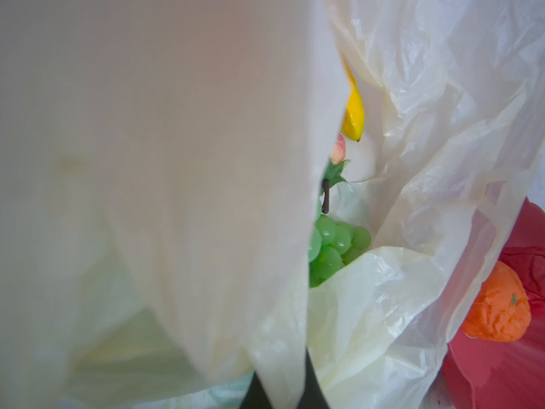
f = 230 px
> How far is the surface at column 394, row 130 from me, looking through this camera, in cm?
about 20 cm
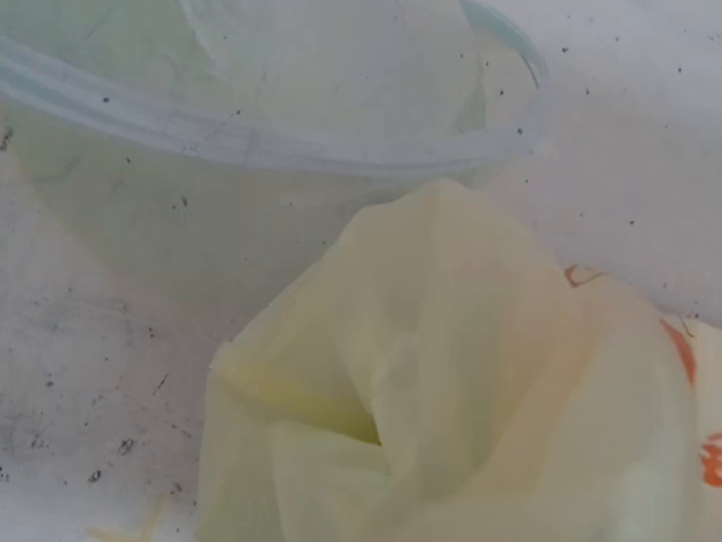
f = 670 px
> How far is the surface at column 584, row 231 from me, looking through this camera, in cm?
about 31 cm
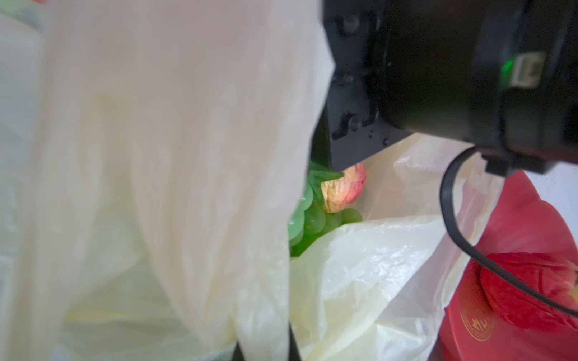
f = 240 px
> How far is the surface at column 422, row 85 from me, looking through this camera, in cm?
about 8 cm
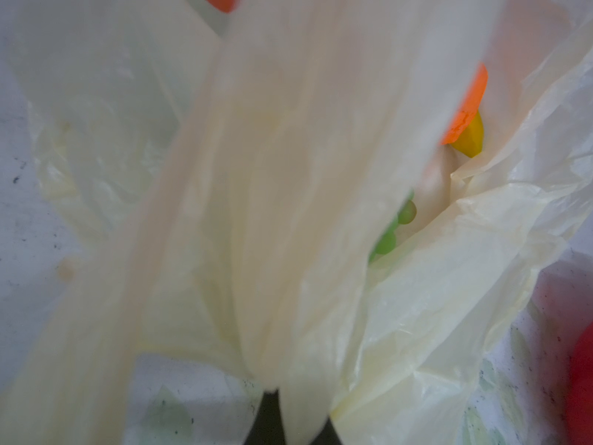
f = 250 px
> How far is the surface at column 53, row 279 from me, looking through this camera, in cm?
about 12 cm
